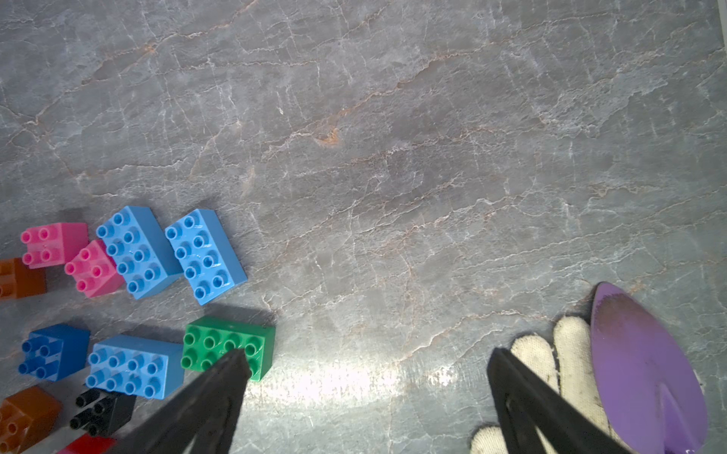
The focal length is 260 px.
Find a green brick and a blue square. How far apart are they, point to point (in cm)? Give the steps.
Green brick: pixel (213, 336), depth ≈ 19.2 cm
Blue square: pixel (205, 256), depth ≈ 19.2 cm
Gap across the image ≈ 5.7 cm
Depth gap = 19.2 - 19.2 = 0.0 cm
Total distance = √(gap across the image² + depth gap²) = √(5.7² + 0.0²) = 5.7 cm
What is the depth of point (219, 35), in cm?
21.9
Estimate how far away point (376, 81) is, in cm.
20.9
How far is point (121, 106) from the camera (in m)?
0.224
